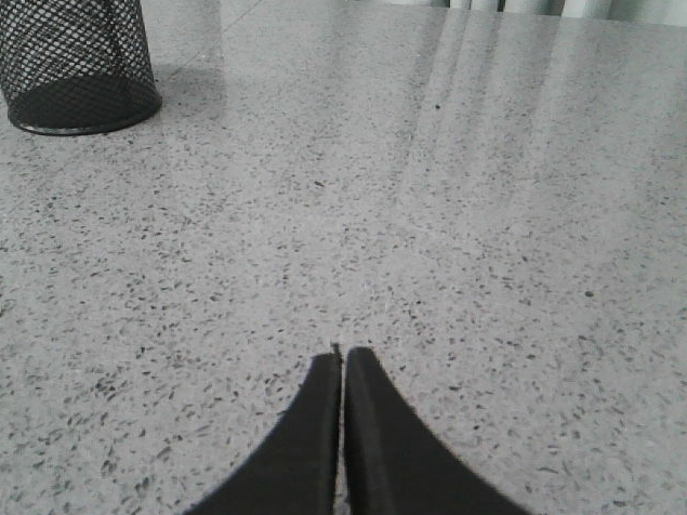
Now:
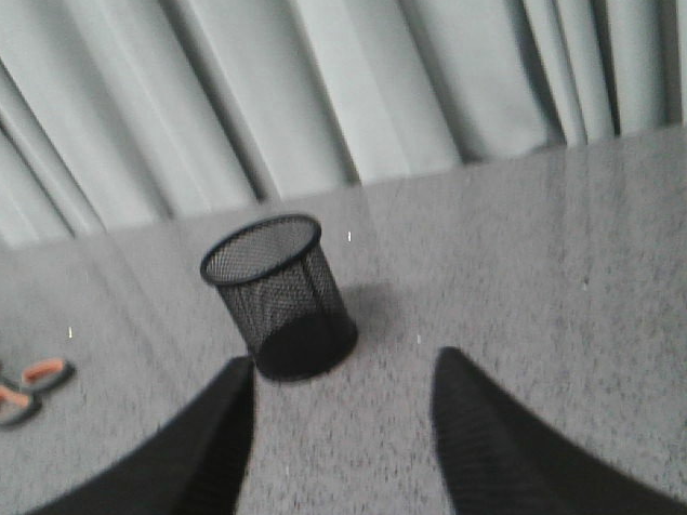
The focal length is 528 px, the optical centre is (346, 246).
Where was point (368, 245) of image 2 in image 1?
[205, 37]
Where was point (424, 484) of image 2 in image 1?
[192, 248]
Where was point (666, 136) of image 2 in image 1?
[545, 20]
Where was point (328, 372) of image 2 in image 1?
[106, 132]
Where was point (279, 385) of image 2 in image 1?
[32, 135]
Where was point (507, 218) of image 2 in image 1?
[372, 46]
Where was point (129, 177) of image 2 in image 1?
out of view
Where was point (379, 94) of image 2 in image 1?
out of view
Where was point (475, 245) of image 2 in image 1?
[330, 60]
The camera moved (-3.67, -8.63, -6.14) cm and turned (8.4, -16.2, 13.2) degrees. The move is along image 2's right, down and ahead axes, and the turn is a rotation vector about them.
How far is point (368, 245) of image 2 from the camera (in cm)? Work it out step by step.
In image 1: (205, 37)
Lens distortion: small
Corrected for the turn = (205, 37) rotated by (-8.4, 16.2, -13.2) degrees = (328, 146)
Shift in y = 146 - 245 = -99 px
Pixels from centre = 146 - 246 = -100 px
Depth = (focal length · move down - pixels from centre · move ahead) / shift = (528 · (-8.63) - (-100) · (-6.14)) / (-99) = (-4556.64 - 614) / (-99) = -5170.64 / (-99) = 52.2 cm
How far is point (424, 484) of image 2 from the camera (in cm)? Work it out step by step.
In image 1: (192, 248)
Lens distortion: small
Corrected for the turn = (192, 248) rotated by (-8.4, 16.2, -13.2) degrees = (357, 342)
Shift in y = 342 - 484 = -142 px
Pixels from centre = 342 - 246 = 96 px
Depth = (focal length · move down - pixels from centre · move ahead) / shift = (528 · (-8.63) - 96 · (-6.14)) / (-142) = (-4556.64 - (-589.44)) / (-142) = -3967.2 / (-142) = 27.9 cm
